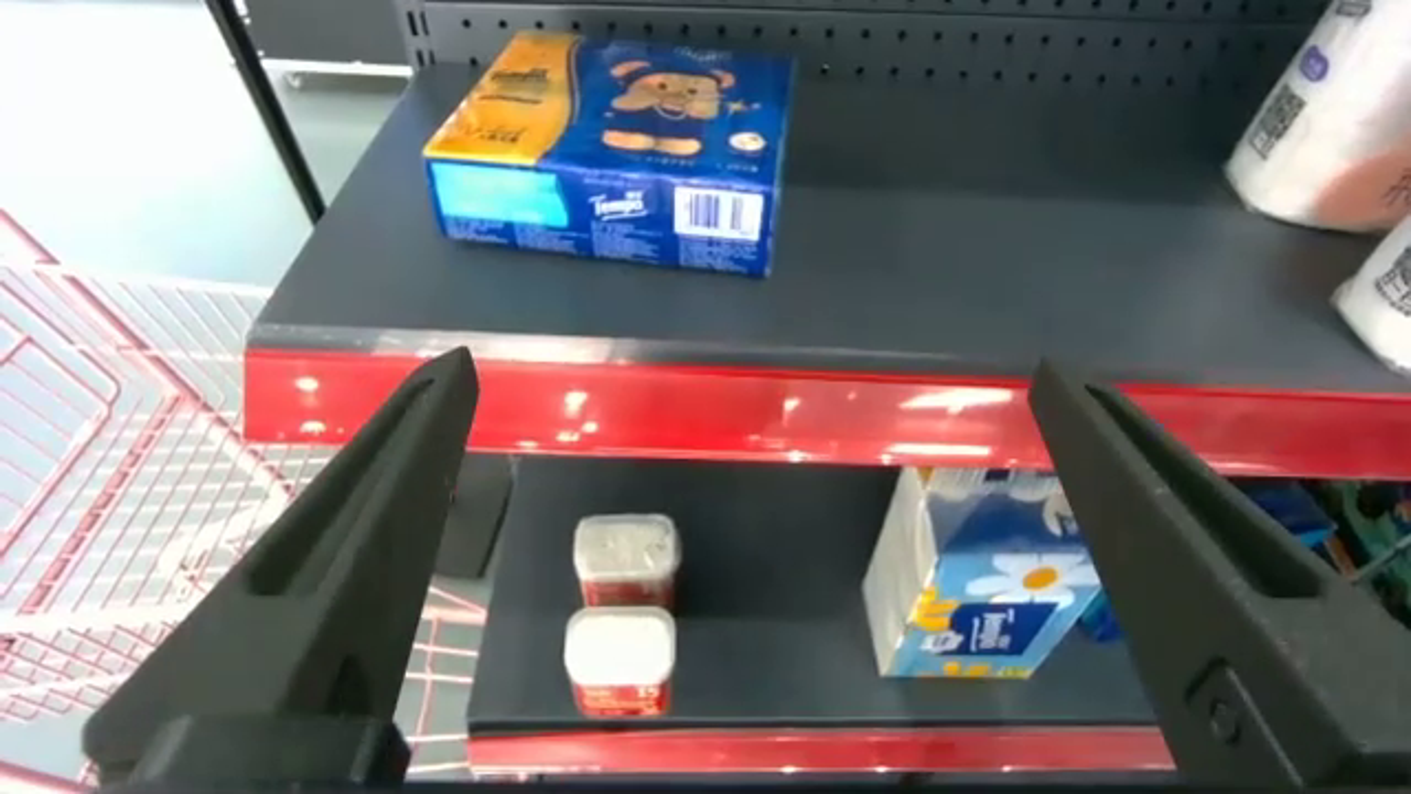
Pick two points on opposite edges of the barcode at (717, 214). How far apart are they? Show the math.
Physical size ≈ 3.9 cm
Edge pixels: (674, 210), (761, 218)
Size in the image = √((761 − 674)² + (218 − 210)²) = 87 px
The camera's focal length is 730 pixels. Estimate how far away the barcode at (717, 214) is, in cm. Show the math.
Depth = focal length × physical size / size in the image = 730 × 3.9 / 87 = 32.7 cm
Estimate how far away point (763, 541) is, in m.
0.747
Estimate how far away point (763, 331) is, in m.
0.320
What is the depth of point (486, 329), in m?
0.314
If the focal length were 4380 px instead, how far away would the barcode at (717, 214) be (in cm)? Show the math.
Depth = focal length × physical size / size in the image = 4380 × 3.9 / 87 = 196.3 cm
